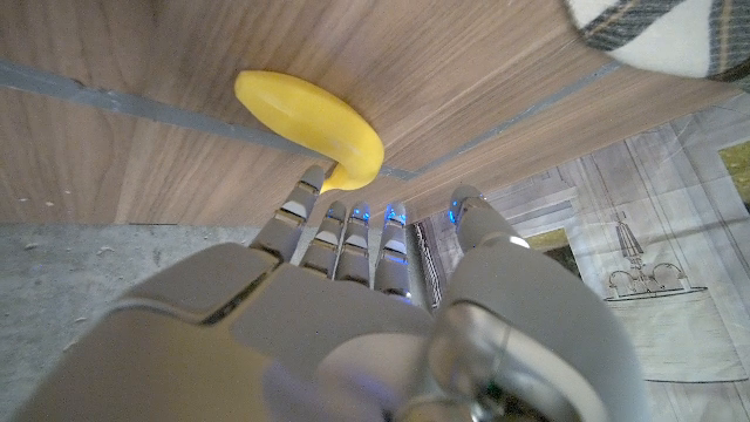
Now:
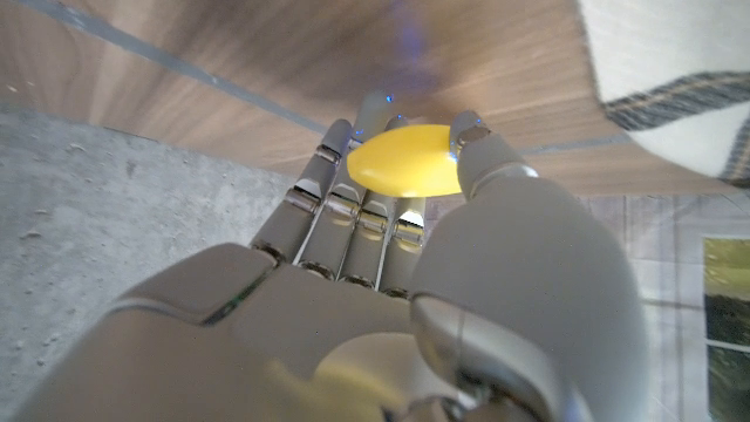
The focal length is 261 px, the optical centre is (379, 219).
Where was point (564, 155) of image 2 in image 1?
[557, 108]
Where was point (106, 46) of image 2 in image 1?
[138, 123]
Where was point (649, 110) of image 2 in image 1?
[624, 21]
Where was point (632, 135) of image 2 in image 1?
[615, 54]
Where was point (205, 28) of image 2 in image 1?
[225, 72]
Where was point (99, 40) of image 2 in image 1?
[132, 118]
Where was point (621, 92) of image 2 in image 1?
[594, 10]
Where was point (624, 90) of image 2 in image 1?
[596, 8]
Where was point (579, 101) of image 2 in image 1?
[559, 39]
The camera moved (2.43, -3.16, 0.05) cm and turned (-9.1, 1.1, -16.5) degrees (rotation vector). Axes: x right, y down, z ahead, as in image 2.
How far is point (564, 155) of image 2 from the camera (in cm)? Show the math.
In image 1: (557, 108)
Lens distortion: small, but non-square pixels can throw off triangulation
Depth by eye ≈ 24.5 cm
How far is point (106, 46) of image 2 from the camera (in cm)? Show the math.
In image 1: (138, 123)
Lens distortion: small, but non-square pixels can throw off triangulation
Depth by eye ≈ 14.5 cm
